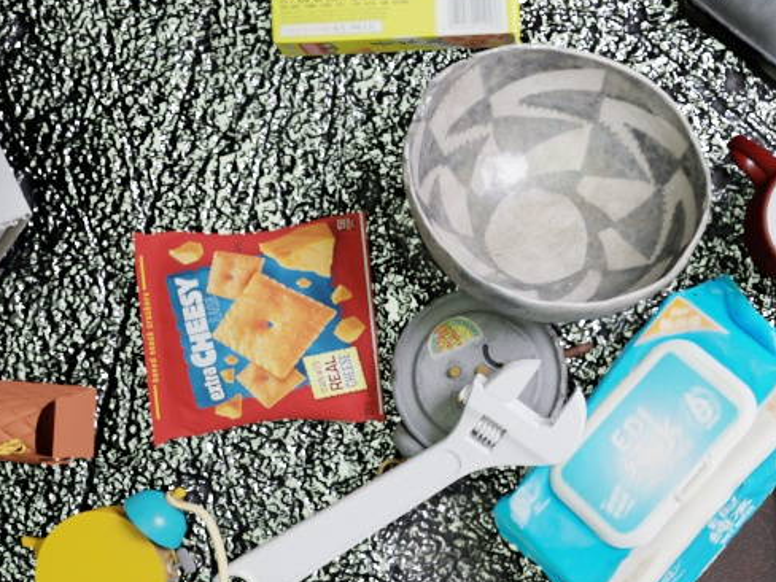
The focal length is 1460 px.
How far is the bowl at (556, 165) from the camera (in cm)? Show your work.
Edges: (404, 183), (710, 183)
True span: about 17.9 cm
Span in the image = 710 - 404 = 306 px
Depth = focal length * true span / span in the image = 1460 * 17.9 / 306 = 85.4 cm
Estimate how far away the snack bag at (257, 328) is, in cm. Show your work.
Edges: (142, 339), (374, 316)
True span: about 14.3 cm
Span in the image = sqrt((374 - 142)^2 + (339 - 316)^2) = 233 px
Depth = focal length * true span / span in the image = 1460 * 14.3 / 233 = 89.6 cm
